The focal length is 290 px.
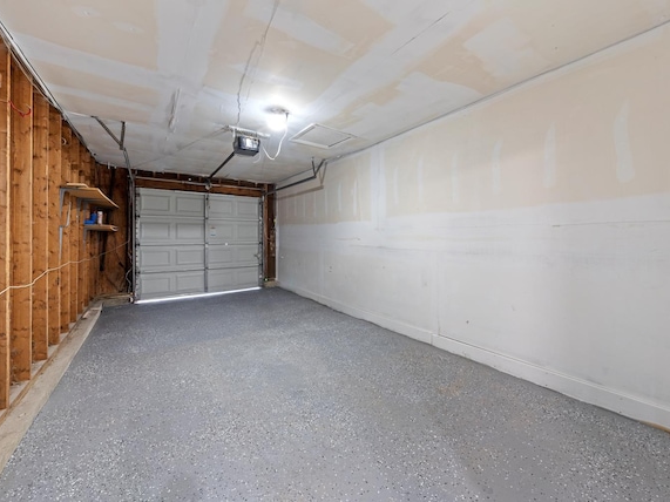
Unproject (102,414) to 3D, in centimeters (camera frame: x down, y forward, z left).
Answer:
(110, 193, 156)

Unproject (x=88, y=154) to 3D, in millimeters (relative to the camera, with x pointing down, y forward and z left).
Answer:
(-1479, 4418, 3770)

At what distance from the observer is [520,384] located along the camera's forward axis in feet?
7.87

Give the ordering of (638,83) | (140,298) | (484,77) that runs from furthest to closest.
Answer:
(140,298)
(484,77)
(638,83)

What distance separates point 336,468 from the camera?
1.49 m

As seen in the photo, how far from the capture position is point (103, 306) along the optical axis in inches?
199

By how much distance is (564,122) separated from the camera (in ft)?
7.33

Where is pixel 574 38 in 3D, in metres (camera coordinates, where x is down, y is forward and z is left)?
(-1.40, 1.91, -1.57)

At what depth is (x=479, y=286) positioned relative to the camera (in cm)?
284

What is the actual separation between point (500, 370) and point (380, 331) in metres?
1.44

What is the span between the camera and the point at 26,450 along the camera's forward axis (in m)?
1.58

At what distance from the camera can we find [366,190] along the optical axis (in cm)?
422

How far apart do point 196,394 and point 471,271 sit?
2.67 meters

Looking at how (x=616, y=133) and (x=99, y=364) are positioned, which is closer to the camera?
(x=616, y=133)

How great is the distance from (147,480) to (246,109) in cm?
297

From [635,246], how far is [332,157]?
380 cm

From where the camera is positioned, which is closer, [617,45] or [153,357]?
[617,45]

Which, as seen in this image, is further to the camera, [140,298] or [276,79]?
[140,298]

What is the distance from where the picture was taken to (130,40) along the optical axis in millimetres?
1909

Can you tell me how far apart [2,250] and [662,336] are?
4.16 meters

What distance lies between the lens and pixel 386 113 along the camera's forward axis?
9.87 feet

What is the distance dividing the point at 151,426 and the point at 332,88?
2839mm

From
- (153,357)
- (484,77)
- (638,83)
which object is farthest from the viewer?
(153,357)
